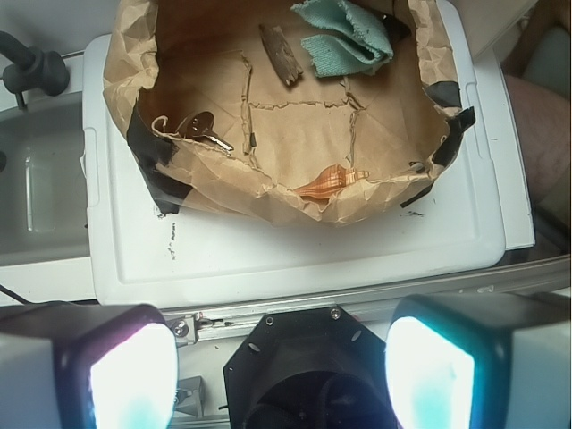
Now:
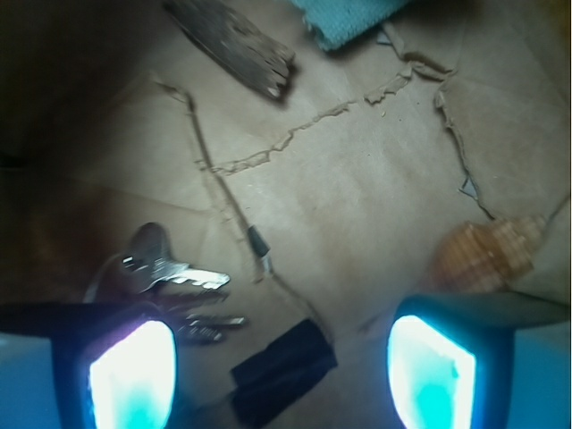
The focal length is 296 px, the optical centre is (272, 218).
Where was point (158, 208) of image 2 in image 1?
[215, 107]
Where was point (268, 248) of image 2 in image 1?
[256, 145]
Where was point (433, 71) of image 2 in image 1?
[356, 104]
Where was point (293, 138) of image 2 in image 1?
[287, 105]
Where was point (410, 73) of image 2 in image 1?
[346, 101]
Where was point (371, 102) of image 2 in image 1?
[326, 106]
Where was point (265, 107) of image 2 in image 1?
[281, 87]
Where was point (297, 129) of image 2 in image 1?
[290, 102]
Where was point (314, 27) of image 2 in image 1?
[314, 64]
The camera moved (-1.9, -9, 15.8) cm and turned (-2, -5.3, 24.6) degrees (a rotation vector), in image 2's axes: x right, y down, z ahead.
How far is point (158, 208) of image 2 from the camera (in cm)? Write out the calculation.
Match in image 1: (215, 107)
Lens distortion: small
Corrected for the turn = (215, 107) rotated by (2, 5.3, -24.6) degrees = (199, 126)
Disparity in y = 126 - 208 = -82 px
Pixels from centre = 126 - 218 = -92 px
Depth = (focal length * move down - pixels from centre * move ahead) / disparity = (296 * (-9) - (-92) * 15.8) / (-82) = (-2664 - (-1453.6)) / (-82) = -1210.4 / (-82) = 14.8 cm
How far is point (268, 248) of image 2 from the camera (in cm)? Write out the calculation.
Match in image 1: (256, 145)
Lens distortion: small
Corrected for the turn = (256, 145) rotated by (2, 5.3, -24.6) degrees = (251, 142)
Disparity in y = 142 - 248 = -106 px
Pixels from centre = 142 - 218 = -76 px
Depth = (focal length * move down - pixels from centre * move ahead) / disparity = (296 * (-9) - (-76) * 15.8) / (-106) = (-2664 - (-1200.8)) / (-106) = -1463.2 / (-106) = 13.8 cm
